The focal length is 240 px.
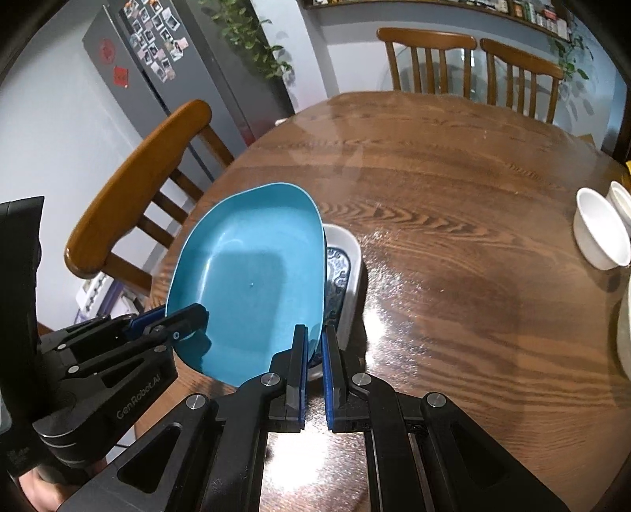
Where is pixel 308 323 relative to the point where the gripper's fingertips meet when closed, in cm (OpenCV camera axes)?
(-0.3, -0.6, 0.8)

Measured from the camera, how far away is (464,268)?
202 millimetres

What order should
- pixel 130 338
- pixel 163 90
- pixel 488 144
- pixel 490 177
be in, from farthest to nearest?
pixel 163 90 > pixel 488 144 > pixel 490 177 > pixel 130 338

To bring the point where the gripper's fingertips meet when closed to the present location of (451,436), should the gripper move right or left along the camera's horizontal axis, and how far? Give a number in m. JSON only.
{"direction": "right", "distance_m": 0.039}

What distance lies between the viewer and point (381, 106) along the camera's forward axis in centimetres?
40.2

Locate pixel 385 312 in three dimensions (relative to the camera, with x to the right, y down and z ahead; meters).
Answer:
(0.064, 0.038, 0.204)

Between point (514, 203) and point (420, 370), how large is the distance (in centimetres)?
23.8

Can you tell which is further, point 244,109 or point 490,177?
point 244,109

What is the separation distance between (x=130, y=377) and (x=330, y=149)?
378 mm

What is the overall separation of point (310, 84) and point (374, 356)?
1352 millimetres

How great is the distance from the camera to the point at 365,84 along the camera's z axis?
1.056 meters

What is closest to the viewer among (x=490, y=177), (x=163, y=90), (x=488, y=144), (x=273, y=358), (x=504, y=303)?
(x=273, y=358)

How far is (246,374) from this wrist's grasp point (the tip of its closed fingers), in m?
0.051

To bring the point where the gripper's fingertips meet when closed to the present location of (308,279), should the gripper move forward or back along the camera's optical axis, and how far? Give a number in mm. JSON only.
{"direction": "forward", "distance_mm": 19}

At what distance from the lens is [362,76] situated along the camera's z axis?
40.06 inches

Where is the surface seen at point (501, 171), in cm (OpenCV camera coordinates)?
(27.0, -14.0, 24.8)

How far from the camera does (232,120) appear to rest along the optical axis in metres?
0.909

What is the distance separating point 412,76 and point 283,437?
1.326 meters

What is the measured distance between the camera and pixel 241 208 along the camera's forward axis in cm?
18.3

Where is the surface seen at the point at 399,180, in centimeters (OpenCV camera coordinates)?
(11.0, -11.3, 28.0)

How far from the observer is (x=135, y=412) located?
0.063 m

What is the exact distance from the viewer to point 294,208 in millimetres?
165

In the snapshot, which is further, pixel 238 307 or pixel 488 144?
pixel 488 144

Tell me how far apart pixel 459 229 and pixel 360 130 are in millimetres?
252

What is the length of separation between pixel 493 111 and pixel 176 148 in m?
0.678

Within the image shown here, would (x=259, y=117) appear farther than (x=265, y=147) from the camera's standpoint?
Yes

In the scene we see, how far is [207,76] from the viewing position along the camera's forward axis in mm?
703
